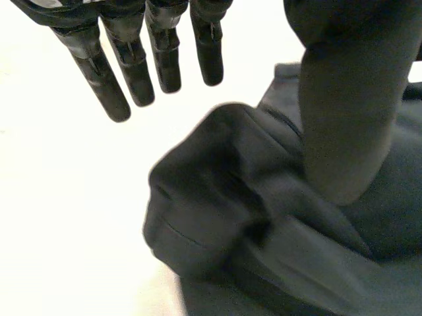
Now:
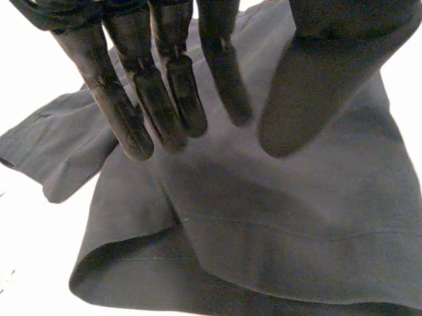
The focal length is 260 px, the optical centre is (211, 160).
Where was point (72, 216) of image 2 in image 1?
out of view
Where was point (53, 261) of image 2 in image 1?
out of view
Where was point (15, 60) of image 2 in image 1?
[56, 111]
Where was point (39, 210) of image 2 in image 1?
out of view
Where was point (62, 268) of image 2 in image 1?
out of view
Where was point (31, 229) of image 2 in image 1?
out of view
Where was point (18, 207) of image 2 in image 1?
out of view
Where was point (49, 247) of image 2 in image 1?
out of view
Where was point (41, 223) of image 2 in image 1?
out of view
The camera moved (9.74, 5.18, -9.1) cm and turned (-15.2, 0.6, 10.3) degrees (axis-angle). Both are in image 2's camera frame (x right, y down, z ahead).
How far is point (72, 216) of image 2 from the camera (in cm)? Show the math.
Match in image 1: out of view, so can't triangulate
Estimated depth ≈ 26.8 cm
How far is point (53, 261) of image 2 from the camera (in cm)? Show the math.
Match in image 1: out of view, so can't triangulate
Estimated depth ≈ 23.4 cm
